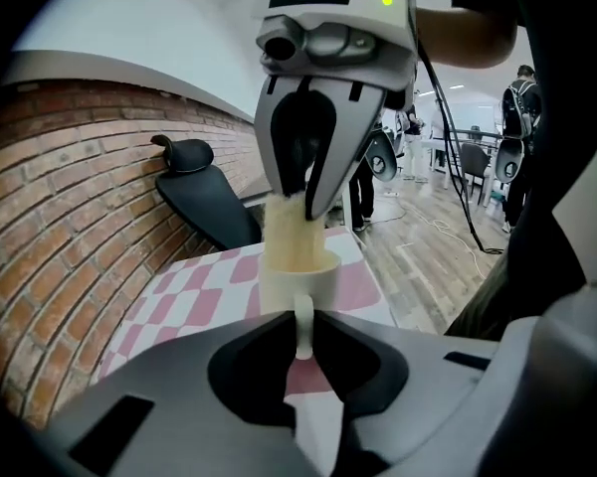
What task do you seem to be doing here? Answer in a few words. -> Wiping out a cup
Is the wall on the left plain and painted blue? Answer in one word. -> No
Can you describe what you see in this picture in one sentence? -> One gripper holds a pale cup by its handle while another gripper holds a cream-coloured, sponge-like item at the cup's opening, above a pink-and-white checkered table beside a brick wall, with people in the room behind.
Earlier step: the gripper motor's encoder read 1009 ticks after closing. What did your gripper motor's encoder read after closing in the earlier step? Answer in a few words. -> 1009 ticks
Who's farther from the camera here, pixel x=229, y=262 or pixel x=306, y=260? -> Pixel x=229, y=262.
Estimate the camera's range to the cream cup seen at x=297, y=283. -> 11.7 cm.
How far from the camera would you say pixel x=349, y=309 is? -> 18.6 cm.
